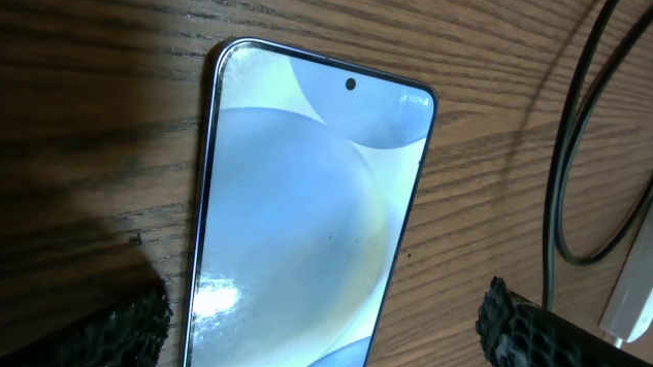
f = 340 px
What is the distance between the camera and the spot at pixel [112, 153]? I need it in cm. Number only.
8.0

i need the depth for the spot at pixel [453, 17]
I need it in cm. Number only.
11.7

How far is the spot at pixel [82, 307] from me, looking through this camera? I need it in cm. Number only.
8.7

